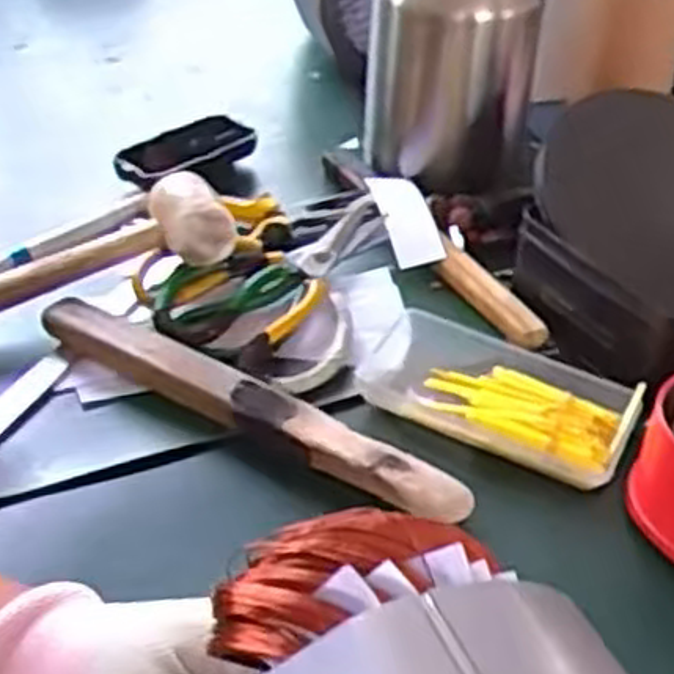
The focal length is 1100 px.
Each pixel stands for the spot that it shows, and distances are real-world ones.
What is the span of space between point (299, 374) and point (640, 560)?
8.56 inches

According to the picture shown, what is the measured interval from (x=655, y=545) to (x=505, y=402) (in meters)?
0.115

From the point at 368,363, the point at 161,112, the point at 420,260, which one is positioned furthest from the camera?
the point at 161,112

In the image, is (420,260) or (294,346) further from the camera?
(420,260)

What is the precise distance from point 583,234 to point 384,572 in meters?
0.473

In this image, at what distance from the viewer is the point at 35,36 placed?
3.566ft

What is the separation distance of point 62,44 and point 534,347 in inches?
22.95

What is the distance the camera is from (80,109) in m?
0.969

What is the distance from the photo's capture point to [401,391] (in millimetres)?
624

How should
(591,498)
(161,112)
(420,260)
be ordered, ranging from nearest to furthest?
(591,498) < (420,260) < (161,112)

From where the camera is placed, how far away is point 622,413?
61.6cm

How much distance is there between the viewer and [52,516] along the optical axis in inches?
22.95

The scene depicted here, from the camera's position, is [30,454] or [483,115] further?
[483,115]

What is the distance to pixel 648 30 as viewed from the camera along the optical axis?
33.63 inches

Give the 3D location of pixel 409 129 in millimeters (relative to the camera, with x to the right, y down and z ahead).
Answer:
(53, -152, 807)

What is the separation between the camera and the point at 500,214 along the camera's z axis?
76.0 centimetres

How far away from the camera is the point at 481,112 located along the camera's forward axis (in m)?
0.774

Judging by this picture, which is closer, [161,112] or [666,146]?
[666,146]

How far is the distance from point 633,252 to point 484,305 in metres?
0.129

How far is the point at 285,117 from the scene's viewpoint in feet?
2.891

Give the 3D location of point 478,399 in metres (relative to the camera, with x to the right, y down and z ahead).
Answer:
(0.081, 0.036, 0.622)

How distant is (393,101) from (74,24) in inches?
17.70

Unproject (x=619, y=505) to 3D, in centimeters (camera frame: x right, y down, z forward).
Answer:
(15.1, 9.0, 58.0)
